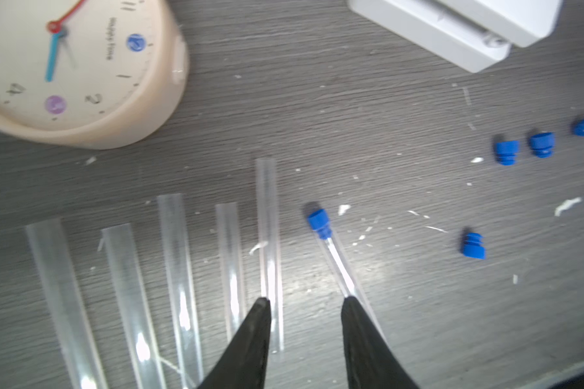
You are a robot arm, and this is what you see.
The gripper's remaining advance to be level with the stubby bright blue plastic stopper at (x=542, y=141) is 14.1 centimeters.
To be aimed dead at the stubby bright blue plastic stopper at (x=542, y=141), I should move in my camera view up.
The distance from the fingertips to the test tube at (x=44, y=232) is 18.8 centimeters.
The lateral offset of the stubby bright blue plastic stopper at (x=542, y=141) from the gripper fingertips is 23.2 centimeters right.
